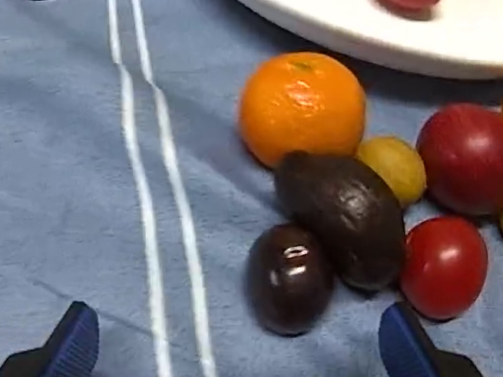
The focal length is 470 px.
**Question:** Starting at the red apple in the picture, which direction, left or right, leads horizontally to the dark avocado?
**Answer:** left

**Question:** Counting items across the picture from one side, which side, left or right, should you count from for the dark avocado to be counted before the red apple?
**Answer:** left

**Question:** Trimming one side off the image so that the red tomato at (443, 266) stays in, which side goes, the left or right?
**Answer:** left

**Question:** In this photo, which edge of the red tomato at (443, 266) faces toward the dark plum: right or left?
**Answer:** left

